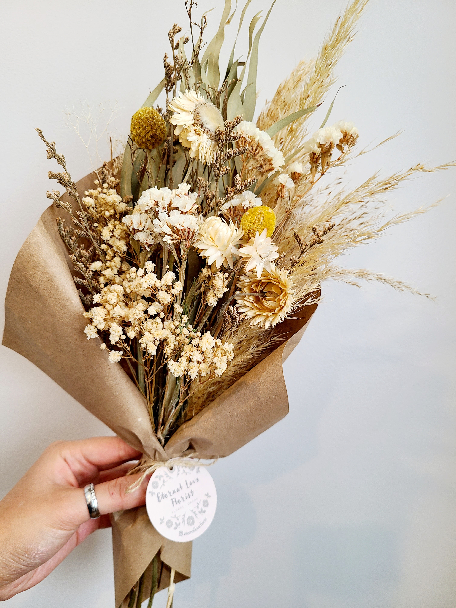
What distance is the long narrow leaf at column 236, row 93 from the camera at? Tell me briefly. The long narrow leaf at column 236, row 93 sits about 27.1 cm away.
The round paper gift tag at column 181, row 501 to the white daisy-like dried flower at column 196, row 124, how far? Tell me briefly. 26.5 cm or so.
Range to the round paper gift tag? Tell me briefly. About 31.8 cm.
